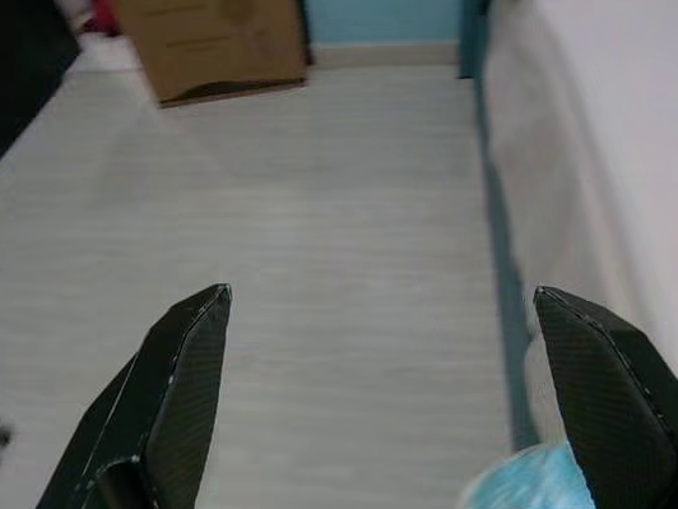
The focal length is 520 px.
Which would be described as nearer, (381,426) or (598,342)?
(598,342)

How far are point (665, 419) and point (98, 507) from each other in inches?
2.91

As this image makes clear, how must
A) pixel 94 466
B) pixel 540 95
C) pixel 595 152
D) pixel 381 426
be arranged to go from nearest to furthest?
pixel 94 466 → pixel 595 152 → pixel 540 95 → pixel 381 426

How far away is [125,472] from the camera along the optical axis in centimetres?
6.7

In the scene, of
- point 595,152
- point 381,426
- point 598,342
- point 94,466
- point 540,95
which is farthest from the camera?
point 381,426

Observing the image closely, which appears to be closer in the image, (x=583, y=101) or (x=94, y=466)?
(x=94, y=466)

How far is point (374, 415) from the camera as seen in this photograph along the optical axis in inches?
32.05

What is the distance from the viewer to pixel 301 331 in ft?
2.97

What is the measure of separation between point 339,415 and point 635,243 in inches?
20.88

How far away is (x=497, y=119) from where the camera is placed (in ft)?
2.81

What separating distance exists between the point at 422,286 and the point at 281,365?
11.51 inches

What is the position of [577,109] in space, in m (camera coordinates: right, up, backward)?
(0.261, 0.159, -0.561)

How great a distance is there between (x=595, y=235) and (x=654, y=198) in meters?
0.06

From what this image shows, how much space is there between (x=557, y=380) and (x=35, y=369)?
3.170 feet

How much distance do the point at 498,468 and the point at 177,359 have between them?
38.7cm

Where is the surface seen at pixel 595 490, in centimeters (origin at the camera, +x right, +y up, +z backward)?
(4.3, -3.9, -8.8)

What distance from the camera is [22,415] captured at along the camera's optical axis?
2.727ft

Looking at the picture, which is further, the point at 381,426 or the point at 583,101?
the point at 381,426

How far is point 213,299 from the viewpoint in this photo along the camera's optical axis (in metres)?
0.10

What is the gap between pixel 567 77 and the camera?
60.7 cm

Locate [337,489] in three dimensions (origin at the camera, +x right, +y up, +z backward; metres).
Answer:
(-0.002, -0.337, -0.763)

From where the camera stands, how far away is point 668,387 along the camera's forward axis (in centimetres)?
7.6

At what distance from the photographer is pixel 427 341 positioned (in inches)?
34.84
